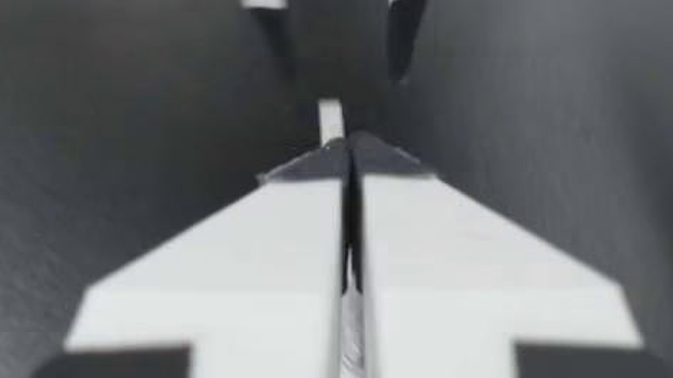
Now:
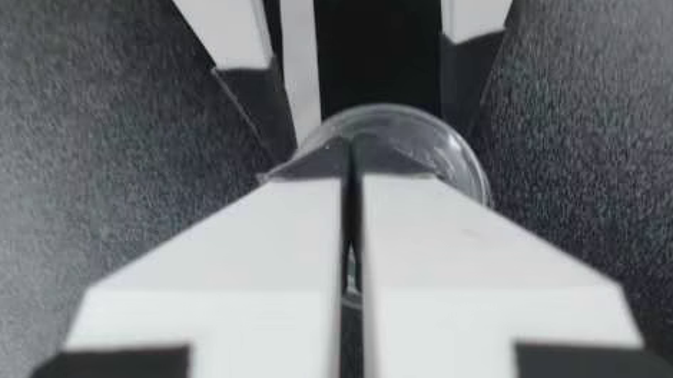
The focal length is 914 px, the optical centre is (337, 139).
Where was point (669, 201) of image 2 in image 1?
hidden
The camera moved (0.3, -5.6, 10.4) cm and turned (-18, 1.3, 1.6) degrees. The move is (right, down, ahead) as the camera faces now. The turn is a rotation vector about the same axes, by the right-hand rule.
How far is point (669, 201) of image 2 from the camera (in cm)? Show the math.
In image 1: hidden, so can't triangulate
Depth ~ 22.2 cm
